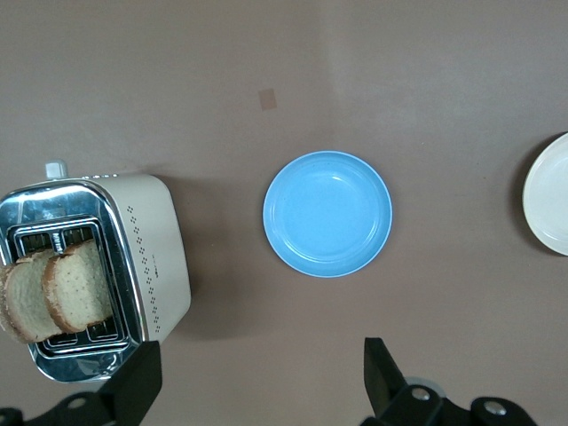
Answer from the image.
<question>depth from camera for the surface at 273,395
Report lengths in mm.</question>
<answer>It's about 613 millimetres away.</answer>
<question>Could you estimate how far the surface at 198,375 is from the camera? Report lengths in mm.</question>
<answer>That's 615 millimetres.</answer>
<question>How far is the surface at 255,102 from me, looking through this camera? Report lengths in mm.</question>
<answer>532 millimetres or so.</answer>
